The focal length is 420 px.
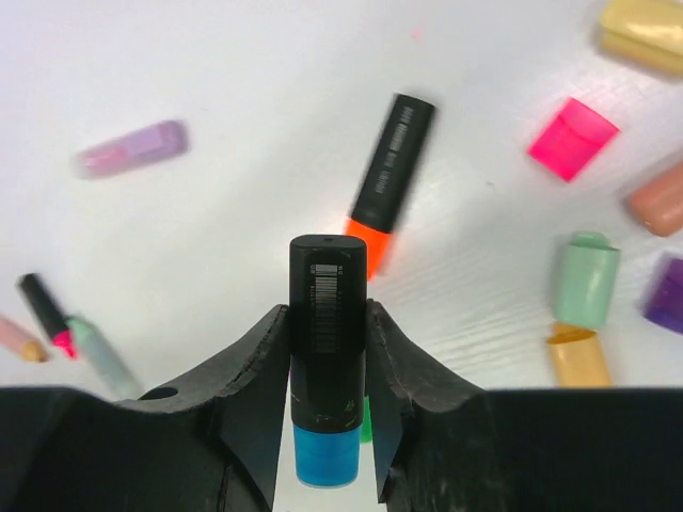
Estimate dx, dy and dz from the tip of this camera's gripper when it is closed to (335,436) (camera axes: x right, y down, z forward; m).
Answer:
(0.002, 0.046, 0.005)

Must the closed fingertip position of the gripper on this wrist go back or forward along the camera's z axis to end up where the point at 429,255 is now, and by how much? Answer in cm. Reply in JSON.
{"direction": "forward", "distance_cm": 9.4}

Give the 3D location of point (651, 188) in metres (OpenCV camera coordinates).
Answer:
(0.135, -0.031, 0.182)

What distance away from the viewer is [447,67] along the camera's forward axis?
0.722ft

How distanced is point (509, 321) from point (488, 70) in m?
0.132

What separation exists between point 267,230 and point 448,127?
0.136 meters

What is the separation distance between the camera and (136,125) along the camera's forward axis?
0.322 meters

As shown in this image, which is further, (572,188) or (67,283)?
(67,283)

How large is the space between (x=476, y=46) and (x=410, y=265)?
0.121 meters

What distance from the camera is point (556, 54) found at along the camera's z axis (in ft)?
0.650

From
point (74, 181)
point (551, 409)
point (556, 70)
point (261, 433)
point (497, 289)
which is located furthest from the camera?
point (74, 181)

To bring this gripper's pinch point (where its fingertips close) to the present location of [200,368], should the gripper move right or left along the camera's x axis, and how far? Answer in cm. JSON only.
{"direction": "left", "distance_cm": 2.6}

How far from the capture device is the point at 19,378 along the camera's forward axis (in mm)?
470

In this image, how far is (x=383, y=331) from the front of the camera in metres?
0.113

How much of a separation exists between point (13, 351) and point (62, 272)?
125 mm

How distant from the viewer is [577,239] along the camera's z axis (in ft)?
0.681

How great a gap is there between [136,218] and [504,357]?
293mm

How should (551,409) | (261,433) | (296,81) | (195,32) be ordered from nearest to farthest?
(551,409), (261,433), (296,81), (195,32)

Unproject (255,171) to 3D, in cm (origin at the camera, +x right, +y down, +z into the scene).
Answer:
(-5.9, -5.9, 28.3)

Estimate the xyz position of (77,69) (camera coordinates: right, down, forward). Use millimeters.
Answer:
(-215, -153, 337)

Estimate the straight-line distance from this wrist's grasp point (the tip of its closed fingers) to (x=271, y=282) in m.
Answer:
0.153

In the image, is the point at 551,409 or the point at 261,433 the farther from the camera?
the point at 261,433

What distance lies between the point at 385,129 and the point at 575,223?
4.28 inches

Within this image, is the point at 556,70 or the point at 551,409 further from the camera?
the point at 556,70

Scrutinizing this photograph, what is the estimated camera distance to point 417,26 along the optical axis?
0.222 m

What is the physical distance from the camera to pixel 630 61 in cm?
18.7

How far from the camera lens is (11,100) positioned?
0.381 metres
